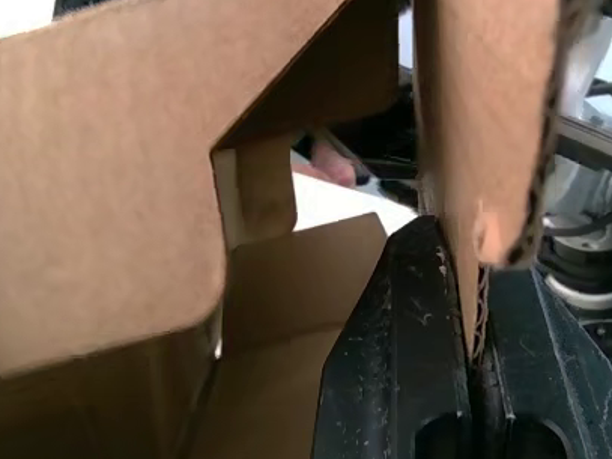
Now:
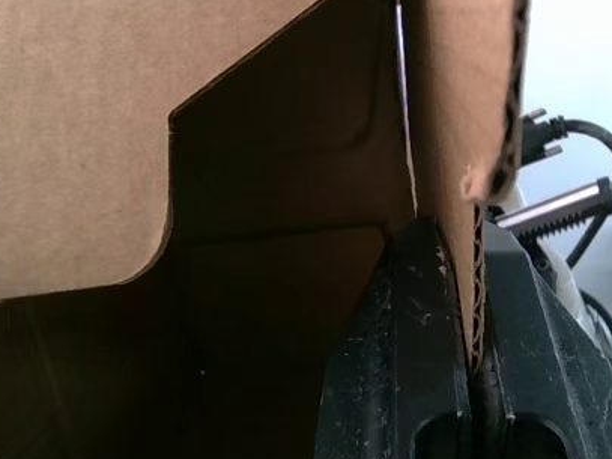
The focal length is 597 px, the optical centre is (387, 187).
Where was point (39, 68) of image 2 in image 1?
moved
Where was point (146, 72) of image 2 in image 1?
moved
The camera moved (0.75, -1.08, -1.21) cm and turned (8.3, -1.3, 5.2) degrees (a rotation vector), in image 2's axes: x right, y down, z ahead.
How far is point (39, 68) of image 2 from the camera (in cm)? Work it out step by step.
Match in image 1: it moved, so can't triangulate
Depth by eye: about 7.5 cm
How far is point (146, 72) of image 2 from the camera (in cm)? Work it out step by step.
Match in image 1: it moved, so can't triangulate
Depth by eye: about 7.4 cm
